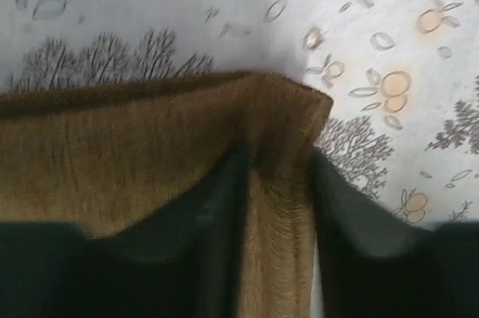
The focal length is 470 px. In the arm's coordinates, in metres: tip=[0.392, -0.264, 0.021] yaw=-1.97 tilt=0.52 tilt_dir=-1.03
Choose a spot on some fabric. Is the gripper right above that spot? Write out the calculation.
Fabric: at (80, 157)
Going straight down, the gripper lands at: (276, 151)
Gap right in the image ≈ -0.057 m
Gap up in the image ≈ 0.010 m
Image right, in the arm's axes = (cos(yaw), sin(yaw)) = (cos(-1.97), sin(-1.97)) = (-0.389, -0.921)
Image up, in the arm's axes = (-sin(yaw), cos(yaw)) = (0.921, -0.389)
Move = gap right * image right + gap up * image up = -0.057 * (-0.389, -0.921) + 0.010 * (0.921, -0.389) = (0.031, 0.049) m
Goal = tip + move = (0.392, -0.264) + (0.031, 0.049) = (0.423, -0.215) m
Length of the move = sqrt(0.031^2 + 0.049^2) = 0.058 m
Lined up (within 0.02 m)? 0.058 >= 0.02, so no
